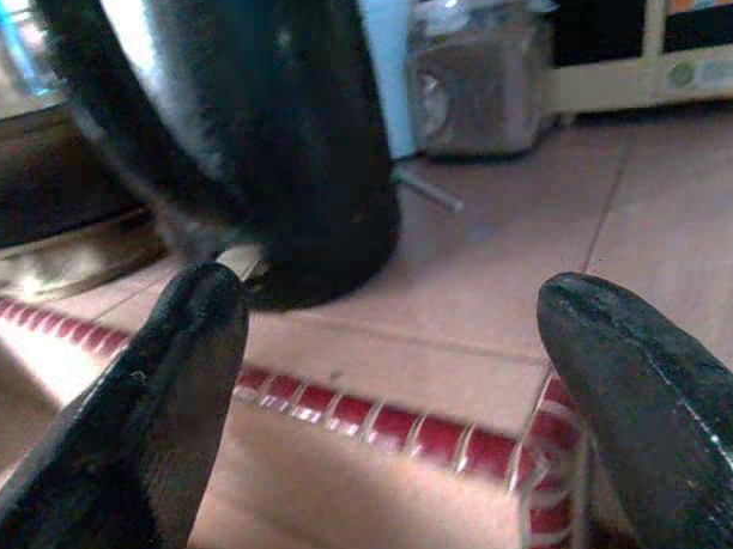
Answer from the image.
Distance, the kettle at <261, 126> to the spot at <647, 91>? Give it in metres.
Roughly 0.395 meters
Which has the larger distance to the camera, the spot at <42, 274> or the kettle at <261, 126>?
The spot at <42, 274>
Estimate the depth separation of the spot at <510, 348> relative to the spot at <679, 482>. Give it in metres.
Roughly 0.149 meters
